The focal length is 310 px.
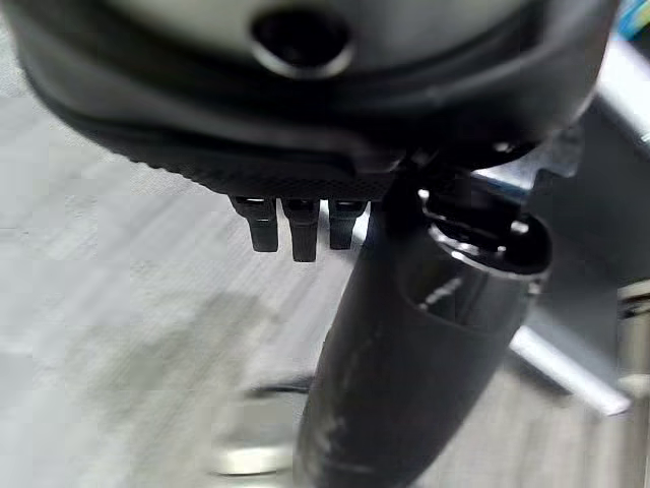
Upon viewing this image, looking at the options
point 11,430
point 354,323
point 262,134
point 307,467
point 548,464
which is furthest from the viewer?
point 548,464

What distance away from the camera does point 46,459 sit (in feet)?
1.55

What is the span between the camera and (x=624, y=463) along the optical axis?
0.83m

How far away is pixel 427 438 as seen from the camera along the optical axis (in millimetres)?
100

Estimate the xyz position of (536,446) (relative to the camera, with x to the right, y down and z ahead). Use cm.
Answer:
(48.3, 46.9, 75.5)

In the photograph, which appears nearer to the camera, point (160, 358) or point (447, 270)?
point (447, 270)

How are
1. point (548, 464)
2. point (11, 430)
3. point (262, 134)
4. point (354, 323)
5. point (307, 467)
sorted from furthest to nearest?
point (548, 464) → point (11, 430) → point (307, 467) → point (354, 323) → point (262, 134)

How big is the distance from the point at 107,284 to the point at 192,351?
7.57 inches

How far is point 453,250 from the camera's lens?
7.4 cm

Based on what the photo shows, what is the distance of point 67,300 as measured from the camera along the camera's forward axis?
53.0 centimetres

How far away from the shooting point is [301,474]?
0.433ft

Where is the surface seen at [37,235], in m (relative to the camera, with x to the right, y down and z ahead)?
(-0.531, -0.035, 0.538)

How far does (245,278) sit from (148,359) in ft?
0.71

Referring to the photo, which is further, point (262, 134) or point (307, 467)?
point (307, 467)

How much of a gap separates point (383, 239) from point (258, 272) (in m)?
0.59

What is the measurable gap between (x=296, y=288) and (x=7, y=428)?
50.7 cm

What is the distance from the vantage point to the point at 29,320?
506mm

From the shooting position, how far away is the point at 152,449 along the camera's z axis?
1.702ft

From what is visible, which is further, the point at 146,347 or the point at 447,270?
the point at 146,347

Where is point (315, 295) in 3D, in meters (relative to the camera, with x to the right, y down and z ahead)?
(-0.054, 0.087, 0.674)

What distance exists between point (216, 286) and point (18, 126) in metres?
0.47

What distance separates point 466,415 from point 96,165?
0.75 metres

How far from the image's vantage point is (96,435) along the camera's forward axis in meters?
0.50
